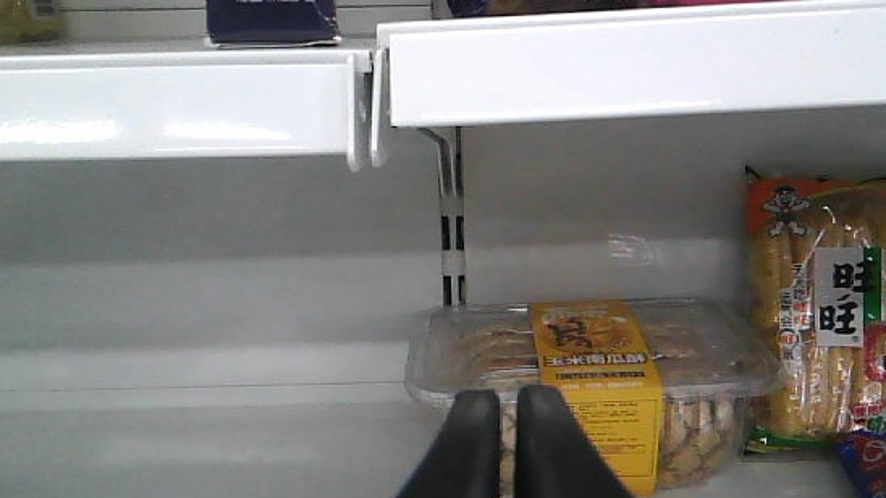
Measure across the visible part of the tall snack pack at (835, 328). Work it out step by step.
Actual size ≈ 18.0 cm
Opposite edges: (835, 439), (836, 180)
Apparent size = sqrt((836 - 835)^2 + (439 - 180)^2) = 259 px
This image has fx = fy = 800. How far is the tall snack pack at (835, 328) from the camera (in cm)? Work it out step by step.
Distance = focal length * actual size / apparent size = 800 * 18.0 / 259 = 55.6 cm
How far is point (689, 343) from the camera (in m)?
0.539
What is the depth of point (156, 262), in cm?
62.7
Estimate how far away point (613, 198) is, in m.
0.610
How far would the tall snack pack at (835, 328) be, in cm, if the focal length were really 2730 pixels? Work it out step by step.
Distance = focal length * actual size / apparent size = 2730 * 18.0 / 259 = 189.7 cm
